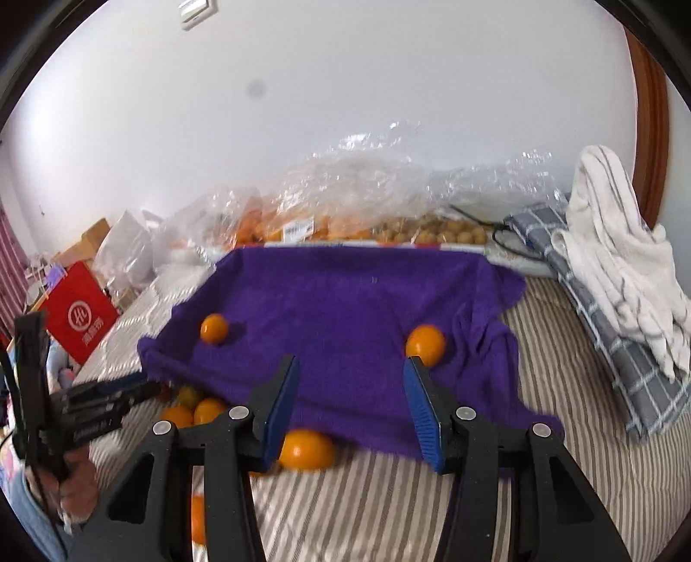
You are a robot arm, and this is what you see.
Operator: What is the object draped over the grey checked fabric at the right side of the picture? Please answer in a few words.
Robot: A white towel or cloth
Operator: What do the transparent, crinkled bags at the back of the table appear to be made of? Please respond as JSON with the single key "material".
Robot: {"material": "plastic"}
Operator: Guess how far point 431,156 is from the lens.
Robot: From the viewpoint of this photo, point 431,156 is 351 mm away.
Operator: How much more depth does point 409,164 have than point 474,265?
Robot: The range offset of point 409,164 beyond point 474,265 is 69 mm.
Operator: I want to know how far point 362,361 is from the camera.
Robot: The z-distance from the camera to point 362,361 is 222 mm.
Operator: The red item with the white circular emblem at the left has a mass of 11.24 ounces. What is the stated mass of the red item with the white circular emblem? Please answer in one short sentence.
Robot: The stated mass of the red item is 11.24 ounces.
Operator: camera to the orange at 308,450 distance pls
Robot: The orange at 308,450 sits 146 mm from the camera.
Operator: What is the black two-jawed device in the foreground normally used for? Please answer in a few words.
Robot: Grasping and holding objects
